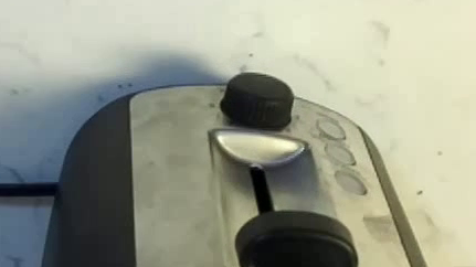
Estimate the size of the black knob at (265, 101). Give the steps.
True size ≈ 2.7 cm
Edges: (223, 95), (292, 106)
Apparent size = √((292 - 223)² + (106 - 95)²) = 70 px
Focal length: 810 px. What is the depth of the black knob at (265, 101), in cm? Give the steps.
Distance from the camera = focal length × true size / apparent size = 810 × 2.7 / 70 = 31.2 cm
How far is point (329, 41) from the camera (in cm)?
35.0
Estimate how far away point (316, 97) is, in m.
0.366
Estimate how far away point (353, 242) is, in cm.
27.4
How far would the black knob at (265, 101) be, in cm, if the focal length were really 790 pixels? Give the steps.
Distance from the camera = focal length × true size / apparent size = 790 × 2.7 / 70 = 30.5 cm
